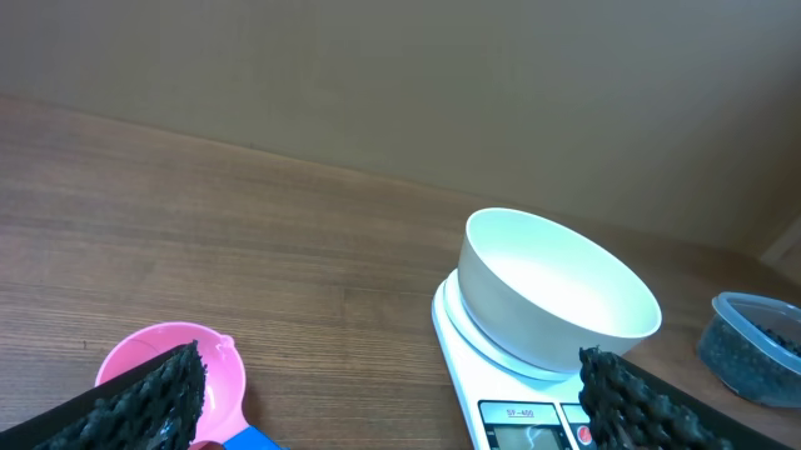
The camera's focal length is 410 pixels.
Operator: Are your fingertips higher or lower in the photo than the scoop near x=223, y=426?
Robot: higher
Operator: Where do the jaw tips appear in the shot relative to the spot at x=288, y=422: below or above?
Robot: above
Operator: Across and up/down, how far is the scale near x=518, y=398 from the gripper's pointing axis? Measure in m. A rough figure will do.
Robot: right 0.09 meters / down 0.18 meters
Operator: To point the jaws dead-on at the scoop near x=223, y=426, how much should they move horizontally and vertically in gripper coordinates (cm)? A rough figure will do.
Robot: left 10 centimeters / down 12 centimeters
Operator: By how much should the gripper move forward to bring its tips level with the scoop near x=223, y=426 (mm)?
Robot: approximately 77 millimeters
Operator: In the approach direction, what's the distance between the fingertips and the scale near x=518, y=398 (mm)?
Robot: approximately 145 millimeters
